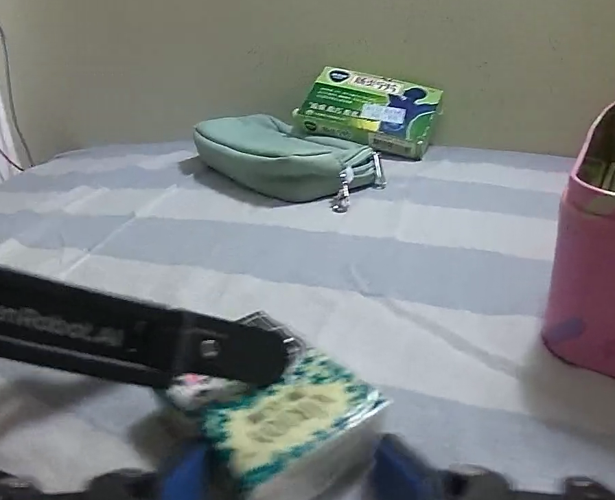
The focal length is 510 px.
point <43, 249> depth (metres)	0.352
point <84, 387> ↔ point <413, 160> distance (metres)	0.338
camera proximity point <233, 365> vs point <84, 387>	point <233, 365>
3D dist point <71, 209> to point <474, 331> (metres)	0.372
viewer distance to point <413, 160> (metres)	0.444
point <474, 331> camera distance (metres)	0.203
